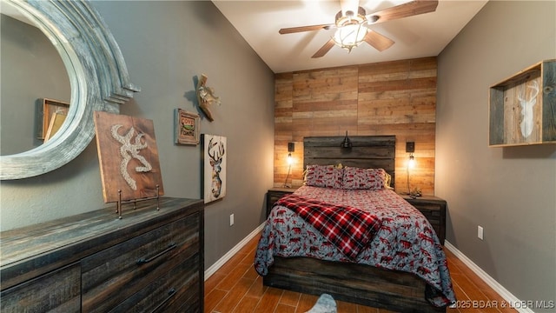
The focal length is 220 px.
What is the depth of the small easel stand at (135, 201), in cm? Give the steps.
Endpoints: (116, 205), (160, 199)
Actual size ≈ 24.0 cm
Size in pixels = sqrt((160 - 116)^2 + (205 - 199)^2) = 44 px
Distance from the camera = focal length * actual size / size in pixels = 220 * 24.0 / 44 = 120.0 cm
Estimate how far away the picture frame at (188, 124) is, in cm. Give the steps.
Endpoints: (186, 110), (186, 145)
Actual size ≈ 29.7 cm
Size in pixels = 145 - 110 = 35 px
Distance from the camera = focal length * actual size / size in pixels = 220 * 29.7 / 35 = 186.7 cm
